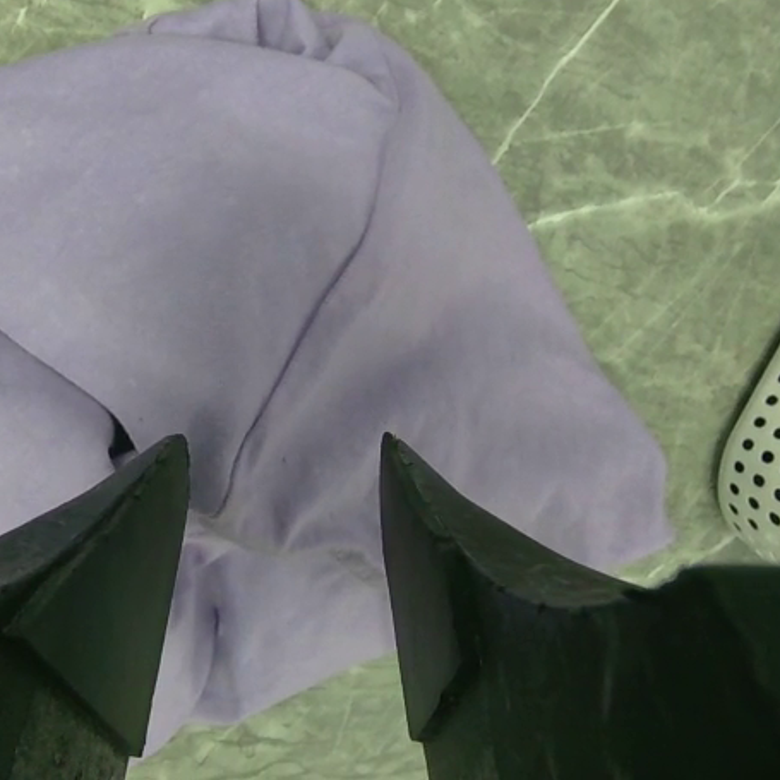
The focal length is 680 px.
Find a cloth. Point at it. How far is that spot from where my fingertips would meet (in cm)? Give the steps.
Where the fingertips would meet: at (281, 452), depth ≈ 14.9 cm
Cloth: at (216, 225), depth ≈ 16.9 cm
Ahead = object depth − fingertip depth = 16.9 − 14.9 = 2.0 cm
Right of the fingertips ≈ -1.7 cm
Down from the fingertips ≈ -5.4 cm
Total distance = √(ahead² + right² + down²) = √(2.0² + (-1.7)² + (-5.4)²) = 6.0 cm
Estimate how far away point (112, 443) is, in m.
0.170
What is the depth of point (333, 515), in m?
0.186
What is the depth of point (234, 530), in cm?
17.9
